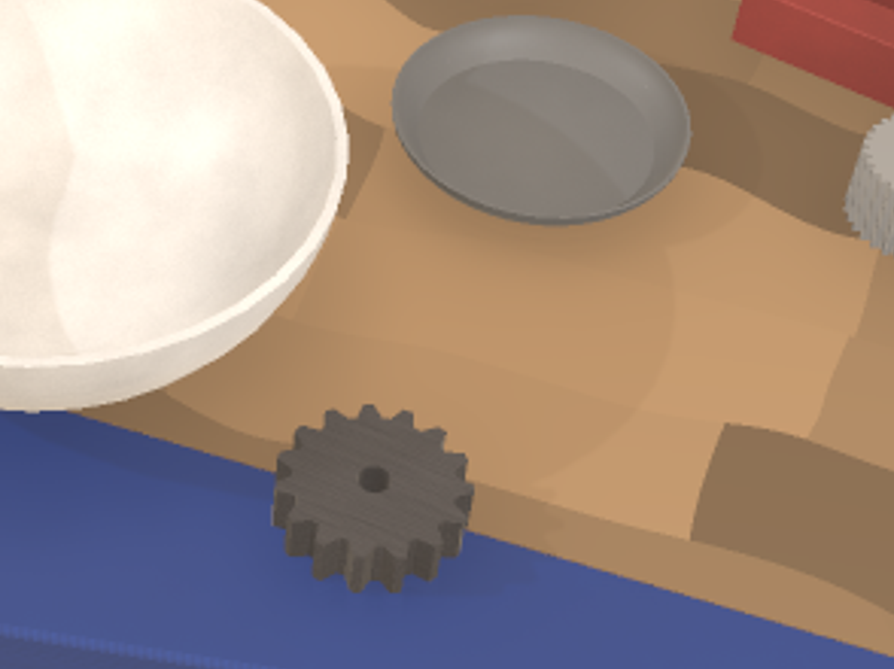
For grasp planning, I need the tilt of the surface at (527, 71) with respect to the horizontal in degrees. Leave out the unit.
3

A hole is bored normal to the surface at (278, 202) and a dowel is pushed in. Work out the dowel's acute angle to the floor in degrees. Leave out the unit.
37

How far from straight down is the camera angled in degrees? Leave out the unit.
43

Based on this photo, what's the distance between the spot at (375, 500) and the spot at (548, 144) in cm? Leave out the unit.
15.5

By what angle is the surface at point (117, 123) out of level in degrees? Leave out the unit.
38

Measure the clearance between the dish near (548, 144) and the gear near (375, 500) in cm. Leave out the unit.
8.2

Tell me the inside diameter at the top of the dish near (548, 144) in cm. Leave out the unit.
8.5

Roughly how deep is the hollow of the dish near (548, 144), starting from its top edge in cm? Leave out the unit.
1.0

